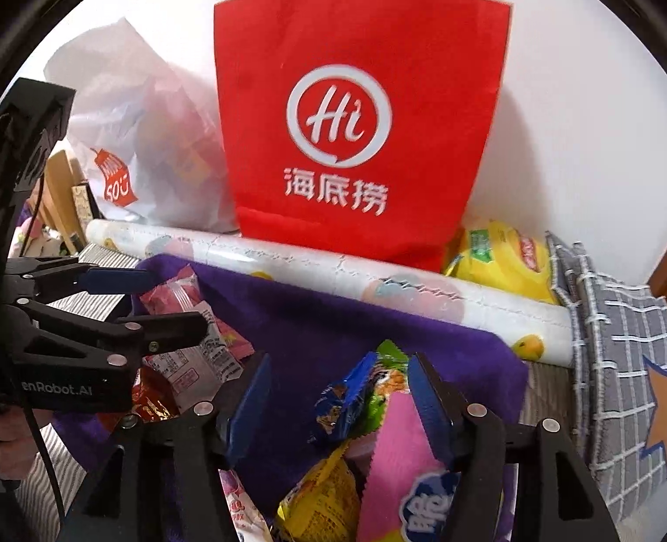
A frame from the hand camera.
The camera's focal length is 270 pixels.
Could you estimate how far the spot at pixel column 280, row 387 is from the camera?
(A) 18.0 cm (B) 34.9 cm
(A)
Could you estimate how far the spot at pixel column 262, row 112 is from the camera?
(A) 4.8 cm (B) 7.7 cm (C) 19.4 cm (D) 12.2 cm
(C)
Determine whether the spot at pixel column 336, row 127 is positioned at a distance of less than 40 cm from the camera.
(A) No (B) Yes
(B)
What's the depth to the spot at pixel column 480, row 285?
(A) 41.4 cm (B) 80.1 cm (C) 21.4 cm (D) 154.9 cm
(C)
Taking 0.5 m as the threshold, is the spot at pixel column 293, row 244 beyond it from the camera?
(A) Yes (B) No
(B)
